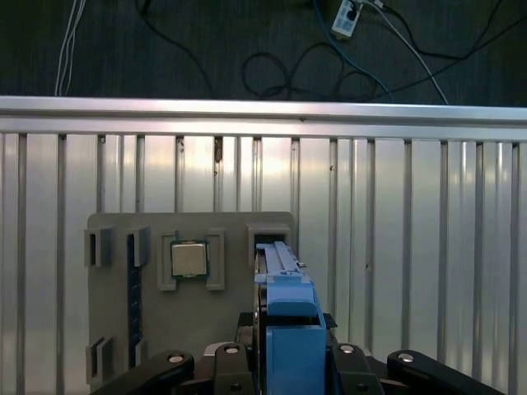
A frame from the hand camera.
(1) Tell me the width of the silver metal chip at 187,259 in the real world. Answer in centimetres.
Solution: 3.3 centimeters
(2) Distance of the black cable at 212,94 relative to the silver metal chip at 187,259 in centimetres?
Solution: 97.4 centimeters
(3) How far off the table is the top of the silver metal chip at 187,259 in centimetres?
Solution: 2.1 centimeters
